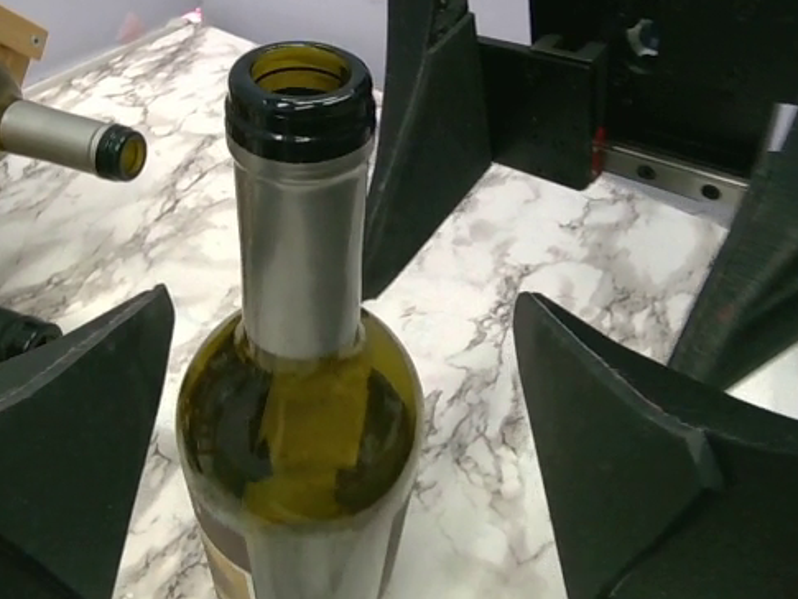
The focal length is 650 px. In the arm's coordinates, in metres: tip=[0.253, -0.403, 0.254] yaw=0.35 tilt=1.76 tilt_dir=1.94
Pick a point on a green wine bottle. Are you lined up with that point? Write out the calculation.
Green wine bottle: pixel (301, 417)
Spot straight below the gripper: (341, 308)
Gap right in the image ≈ -0.008 m
Gap up in the image ≈ -0.010 m
Image right, in the arm's axes = (cos(yaw), sin(yaw)) = (cos(0.35), sin(0.35)) = (0.939, 0.343)
Image up, in the arm's axes = (-sin(yaw), cos(yaw)) = (-0.343, 0.939)
Move = gap right × image right + gap up × image up = -0.008 × (0.939, 0.343) + (-0.010) × (-0.343, 0.939) = (-0.004, -0.012) m
Target = tip + move = (0.253, -0.403) + (-0.004, -0.012) = (0.249, -0.415) m
Distance to move = √((-0.004)² + (-0.012)²) = 0.013 m
Lined up (within 0.02 m)? 0.013 < 0.02, so yes
